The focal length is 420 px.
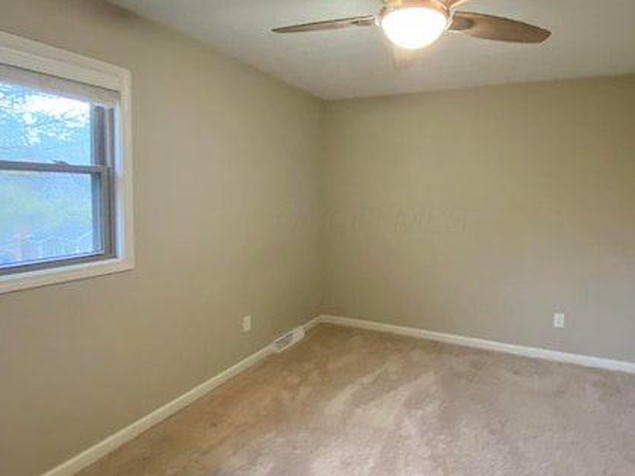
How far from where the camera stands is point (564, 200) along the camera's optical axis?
3.21 m

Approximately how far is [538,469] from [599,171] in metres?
2.25

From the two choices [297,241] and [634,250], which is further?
[297,241]

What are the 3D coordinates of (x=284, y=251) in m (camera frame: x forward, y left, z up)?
(3.84, 0.26, -0.11)

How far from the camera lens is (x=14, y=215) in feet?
6.87

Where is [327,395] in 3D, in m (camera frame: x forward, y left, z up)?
(2.97, -0.09, -1.08)

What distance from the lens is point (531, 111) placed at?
10.7ft

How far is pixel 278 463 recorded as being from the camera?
2285 mm

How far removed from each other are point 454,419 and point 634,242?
1.98 m

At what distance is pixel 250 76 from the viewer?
3.22 meters

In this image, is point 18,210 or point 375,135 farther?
point 375,135

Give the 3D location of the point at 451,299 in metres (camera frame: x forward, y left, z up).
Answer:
(3.79, -1.25, -0.57)

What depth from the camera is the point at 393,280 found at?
4064 mm

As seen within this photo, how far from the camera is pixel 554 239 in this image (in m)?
3.28

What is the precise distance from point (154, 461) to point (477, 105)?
11.1ft

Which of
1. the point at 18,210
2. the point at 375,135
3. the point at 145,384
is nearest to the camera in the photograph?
the point at 18,210

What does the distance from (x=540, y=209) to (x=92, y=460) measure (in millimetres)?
3427

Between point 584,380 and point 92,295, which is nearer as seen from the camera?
point 92,295

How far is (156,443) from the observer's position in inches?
99.5

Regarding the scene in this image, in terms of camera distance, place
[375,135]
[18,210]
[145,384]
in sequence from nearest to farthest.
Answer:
[18,210], [145,384], [375,135]

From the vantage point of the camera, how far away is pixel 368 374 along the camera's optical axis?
10.7 feet

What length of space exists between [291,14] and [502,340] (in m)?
3.07

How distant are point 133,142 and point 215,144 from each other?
61 centimetres
